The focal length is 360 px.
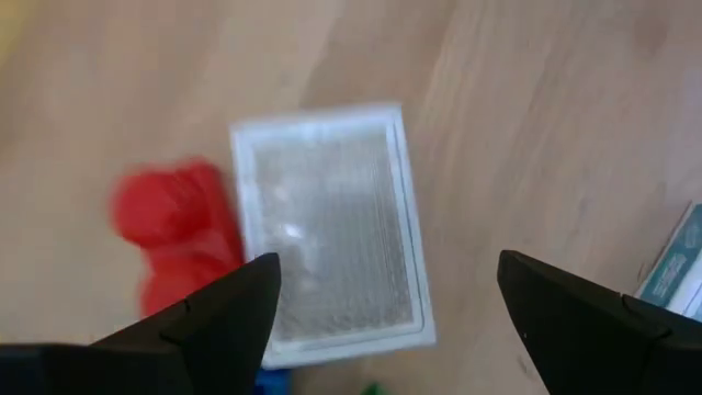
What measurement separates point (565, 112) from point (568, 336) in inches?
3.85

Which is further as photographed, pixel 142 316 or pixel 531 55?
pixel 531 55

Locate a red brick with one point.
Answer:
(176,237)

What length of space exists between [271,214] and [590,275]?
0.119m

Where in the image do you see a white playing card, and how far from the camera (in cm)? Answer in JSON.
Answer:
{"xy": [328, 237], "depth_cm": 12.0}

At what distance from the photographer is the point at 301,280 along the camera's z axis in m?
0.118

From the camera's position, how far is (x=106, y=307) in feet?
0.401

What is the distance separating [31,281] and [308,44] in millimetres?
130

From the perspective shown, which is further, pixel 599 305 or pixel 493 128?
pixel 493 128

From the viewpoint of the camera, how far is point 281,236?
0.388 feet

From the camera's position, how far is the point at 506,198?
0.133 m

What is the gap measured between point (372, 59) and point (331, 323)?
98mm

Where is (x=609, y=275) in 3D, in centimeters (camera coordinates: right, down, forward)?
(9.6, 2.8, 13.2)

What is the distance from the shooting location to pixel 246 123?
13.3 cm

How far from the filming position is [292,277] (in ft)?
0.385

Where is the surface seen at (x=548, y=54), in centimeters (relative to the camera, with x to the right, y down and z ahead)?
(8.0, -6.0, 14.4)

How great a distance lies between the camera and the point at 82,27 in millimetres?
128

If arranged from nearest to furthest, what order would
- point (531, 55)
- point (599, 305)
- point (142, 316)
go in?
point (599, 305)
point (142, 316)
point (531, 55)

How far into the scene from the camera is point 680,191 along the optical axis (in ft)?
0.449
